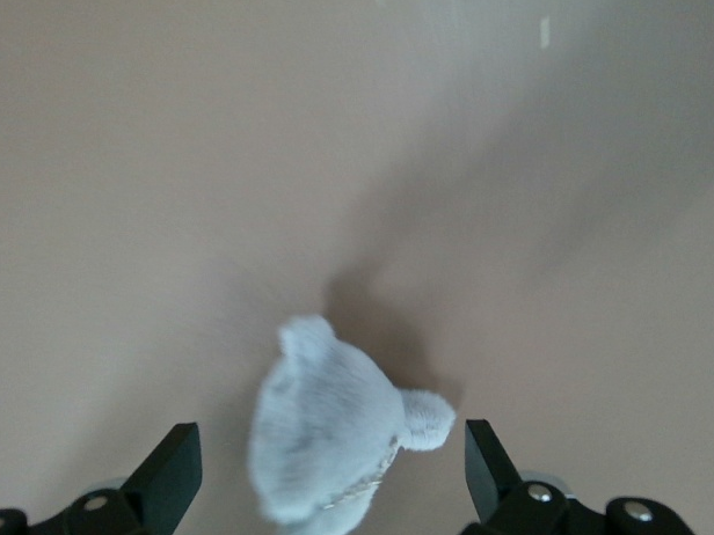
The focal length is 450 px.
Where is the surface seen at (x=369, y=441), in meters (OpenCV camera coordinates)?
(0.006, 0.079, 0.204)

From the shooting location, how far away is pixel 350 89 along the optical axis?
9.00 inches

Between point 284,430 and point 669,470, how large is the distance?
22.3cm

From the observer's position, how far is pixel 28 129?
0.246 meters

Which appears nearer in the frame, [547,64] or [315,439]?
[315,439]

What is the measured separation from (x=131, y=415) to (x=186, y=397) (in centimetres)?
3.8

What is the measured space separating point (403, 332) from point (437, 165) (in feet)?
0.305

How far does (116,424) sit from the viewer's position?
0.276 m

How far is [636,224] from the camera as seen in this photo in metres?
0.230

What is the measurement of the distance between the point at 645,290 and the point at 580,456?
0.103 meters

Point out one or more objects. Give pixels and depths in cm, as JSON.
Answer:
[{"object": "table", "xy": [221, 161], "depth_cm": 24.1}]

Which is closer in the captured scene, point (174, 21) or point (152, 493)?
point (152, 493)

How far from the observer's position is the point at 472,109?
0.741 feet

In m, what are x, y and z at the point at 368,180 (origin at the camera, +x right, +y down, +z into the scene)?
(0.006, -0.046, 0.237)

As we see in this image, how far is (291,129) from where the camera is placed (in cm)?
23.5

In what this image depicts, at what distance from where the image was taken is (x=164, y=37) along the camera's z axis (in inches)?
9.09

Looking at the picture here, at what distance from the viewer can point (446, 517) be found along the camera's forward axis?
0.270m

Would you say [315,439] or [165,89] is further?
[165,89]
